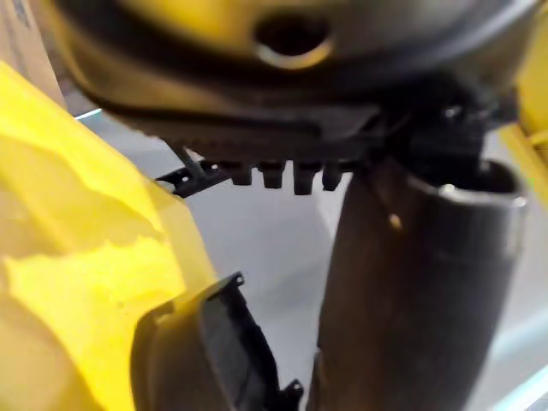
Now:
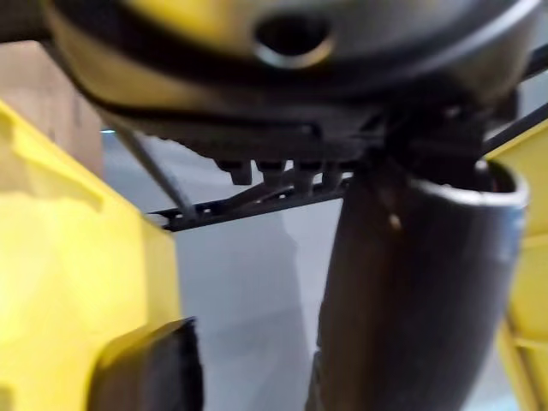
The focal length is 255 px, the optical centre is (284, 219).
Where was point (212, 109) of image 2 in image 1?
on the gripper
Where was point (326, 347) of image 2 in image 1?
on the gripper
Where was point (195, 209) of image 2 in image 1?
[201, 166]
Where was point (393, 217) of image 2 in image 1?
on the gripper
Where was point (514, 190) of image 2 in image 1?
on the gripper
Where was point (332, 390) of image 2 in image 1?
on the gripper
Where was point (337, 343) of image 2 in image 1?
on the gripper
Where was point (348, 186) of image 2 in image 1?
on the gripper
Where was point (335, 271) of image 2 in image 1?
on the gripper
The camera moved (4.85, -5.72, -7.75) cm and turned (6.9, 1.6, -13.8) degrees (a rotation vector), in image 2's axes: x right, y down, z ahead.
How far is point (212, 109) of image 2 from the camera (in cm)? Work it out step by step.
In image 1: it moves with the camera, so can't triangulate
Depth by eye ≈ 4.4 cm
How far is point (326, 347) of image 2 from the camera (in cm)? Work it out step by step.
In image 1: it moves with the camera, so can't triangulate
Depth by eye ≈ 7.5 cm
